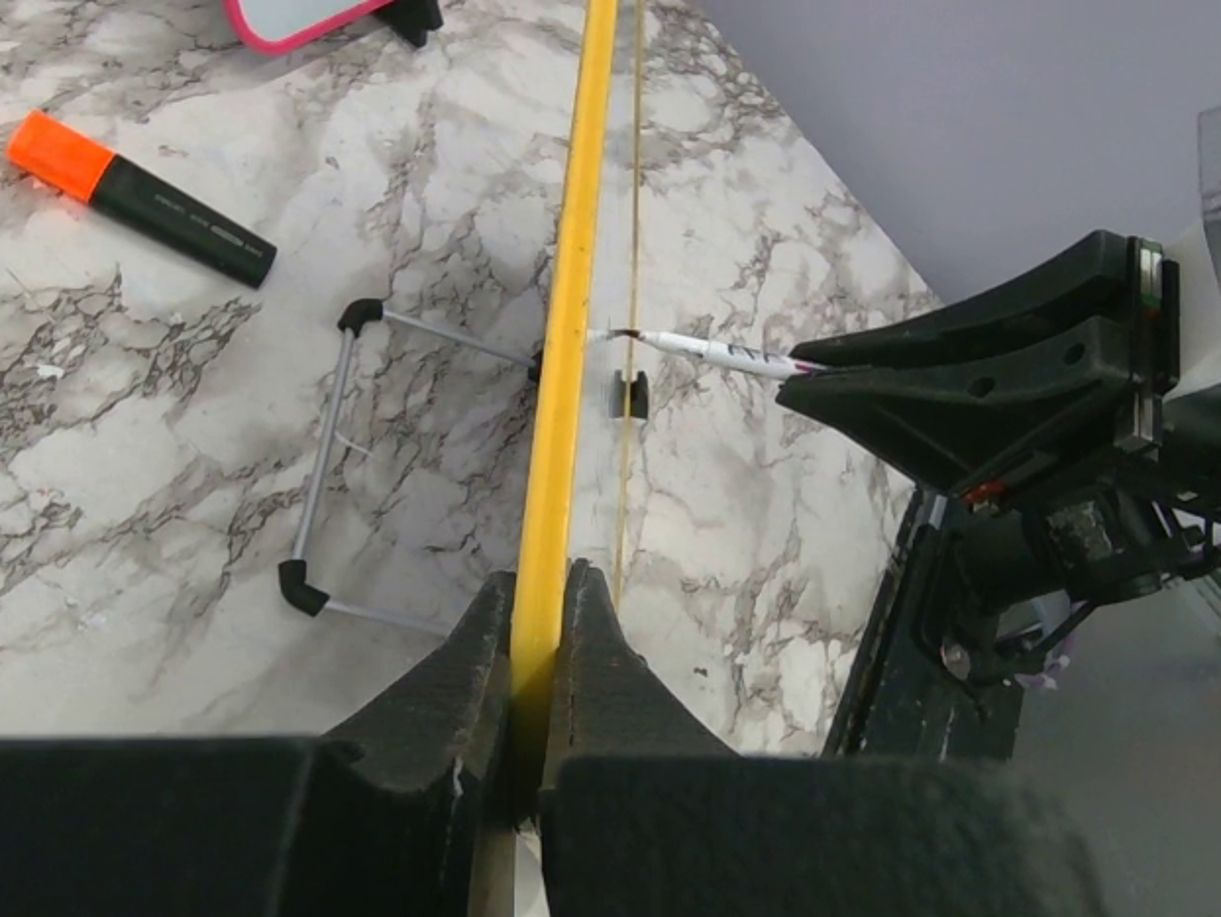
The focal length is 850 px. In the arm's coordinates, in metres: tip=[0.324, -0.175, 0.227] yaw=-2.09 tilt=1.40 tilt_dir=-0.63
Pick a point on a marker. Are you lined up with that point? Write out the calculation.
Marker: pixel (105, 181)
Going straight down, the gripper lands at: (245, 772)
Gap right in the image ≈ -0.102 m
Gap up in the image ≈ 0.218 m
Image right, in the arm's axes = (cos(yaw), sin(yaw)) = (cos(-2.09), sin(-2.09)) = (-0.496, -0.868)
Image up, in the arm's axes = (-sin(yaw), cos(yaw)) = (0.868, -0.496)
Move = gap right × image right + gap up × image up = -0.102 × (-0.496, -0.868) + 0.218 × (0.868, -0.496) = (0.240, -0.020) m
Target = tip + move = (0.324, -0.175) + (0.240, -0.020) = (0.564, -0.195) m
Distance to move = √(0.240² + (-0.020)²) = 0.241 m
Lined up (within 0.02 m)? 0.241 ≥ 0.02, so no
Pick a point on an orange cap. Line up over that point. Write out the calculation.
Orange cap: pixel (52, 152)
Going straight down, the gripper lands at: (245, 772)
Gap right in the image ≈ -0.123 m
Gap up in the image ≈ 0.223 m
Image right, in the arm's axes = (cos(yaw), sin(yaw)) = (cos(-2.09), sin(-2.09)) = (-0.496, -0.868)
Image up, in the arm's axes = (-sin(yaw), cos(yaw)) = (0.868, -0.496)
Move = gap right × image right + gap up × image up = -0.123 × (-0.496, -0.868) + 0.223 × (0.868, -0.496) = (0.255, -0.004) m
Target = tip + move = (0.324, -0.175) + (0.255, -0.004) = (0.579, -0.179) m
Distance to move = √(0.255² + (-0.004)²) = 0.255 m
Lined up before the move (within 0.02 m)? 0.255 ≥ 0.02, so no
